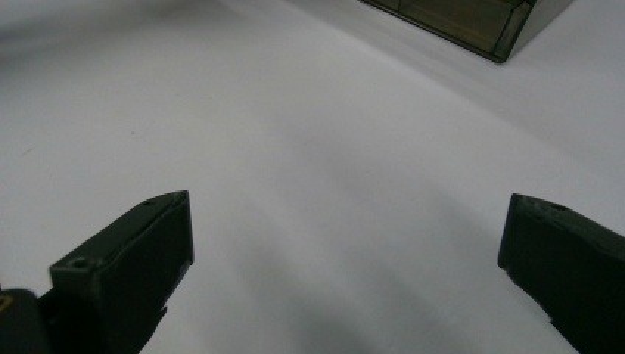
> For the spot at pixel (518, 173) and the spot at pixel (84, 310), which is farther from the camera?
the spot at pixel (518, 173)
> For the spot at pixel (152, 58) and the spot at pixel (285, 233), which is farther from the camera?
the spot at pixel (152, 58)
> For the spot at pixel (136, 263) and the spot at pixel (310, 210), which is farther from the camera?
the spot at pixel (310, 210)
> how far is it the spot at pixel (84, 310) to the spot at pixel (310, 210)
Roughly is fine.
about 10cm
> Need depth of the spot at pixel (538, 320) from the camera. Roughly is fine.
about 12cm
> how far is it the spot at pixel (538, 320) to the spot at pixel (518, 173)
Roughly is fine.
about 7cm
